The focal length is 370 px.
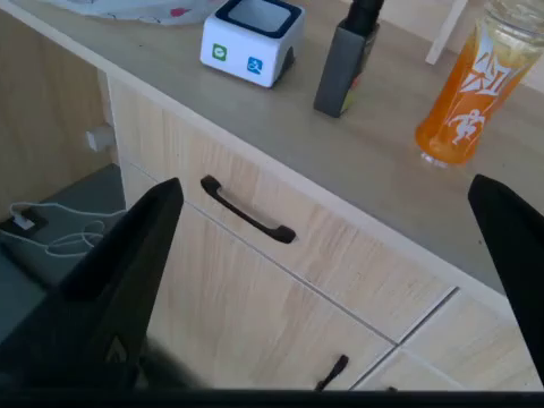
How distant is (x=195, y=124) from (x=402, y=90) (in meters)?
0.298

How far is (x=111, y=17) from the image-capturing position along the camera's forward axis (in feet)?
1.617

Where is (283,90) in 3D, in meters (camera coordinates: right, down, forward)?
(0.016, -0.142, 0.462)

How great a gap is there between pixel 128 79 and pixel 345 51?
24.4cm

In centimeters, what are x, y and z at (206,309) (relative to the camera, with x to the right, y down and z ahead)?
(-11.9, 19.7, 69.9)

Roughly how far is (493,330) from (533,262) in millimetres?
270

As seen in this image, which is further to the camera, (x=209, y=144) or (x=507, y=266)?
(x=209, y=144)

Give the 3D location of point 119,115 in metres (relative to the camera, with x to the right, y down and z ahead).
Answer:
(-0.191, -0.112, 0.483)

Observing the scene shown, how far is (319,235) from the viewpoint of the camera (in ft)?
1.206

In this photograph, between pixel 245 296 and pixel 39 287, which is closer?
pixel 245 296

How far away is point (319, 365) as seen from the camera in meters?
0.539

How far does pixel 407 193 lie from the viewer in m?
0.368

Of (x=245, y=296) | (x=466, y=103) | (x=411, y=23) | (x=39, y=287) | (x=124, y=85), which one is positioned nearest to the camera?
(x=466, y=103)

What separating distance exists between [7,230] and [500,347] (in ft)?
5.336

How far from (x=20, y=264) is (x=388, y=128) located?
55.23 inches

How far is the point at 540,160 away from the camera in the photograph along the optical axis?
0.447 metres

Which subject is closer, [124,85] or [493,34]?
[493,34]

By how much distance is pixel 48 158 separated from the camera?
1.390 meters

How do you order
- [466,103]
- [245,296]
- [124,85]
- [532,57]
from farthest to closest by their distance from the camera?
[245,296] > [124,85] > [466,103] > [532,57]

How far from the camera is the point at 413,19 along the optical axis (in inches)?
26.06

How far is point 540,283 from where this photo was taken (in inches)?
3.22

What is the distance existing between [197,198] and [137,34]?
0.230 meters

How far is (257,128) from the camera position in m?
0.402
